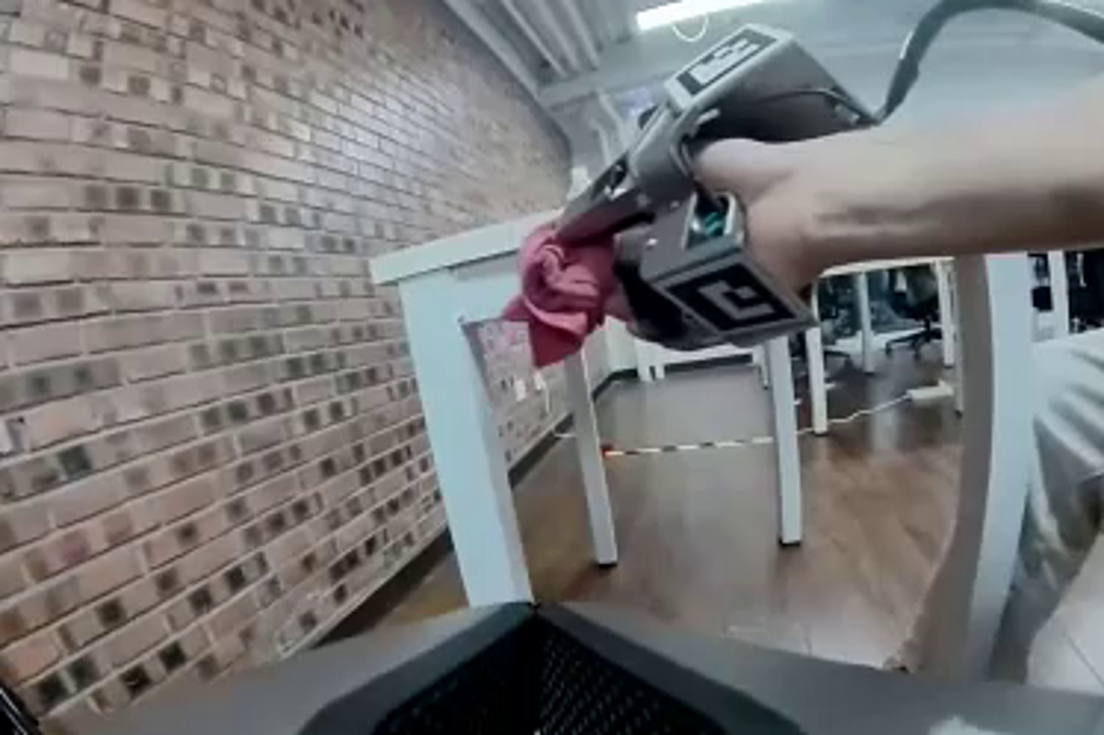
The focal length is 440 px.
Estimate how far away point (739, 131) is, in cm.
19.0
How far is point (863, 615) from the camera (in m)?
0.743
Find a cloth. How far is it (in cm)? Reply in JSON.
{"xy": [565, 293], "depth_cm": 28.4}
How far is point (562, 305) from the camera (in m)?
0.289
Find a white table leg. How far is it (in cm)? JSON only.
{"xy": [816, 352], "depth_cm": 173.0}
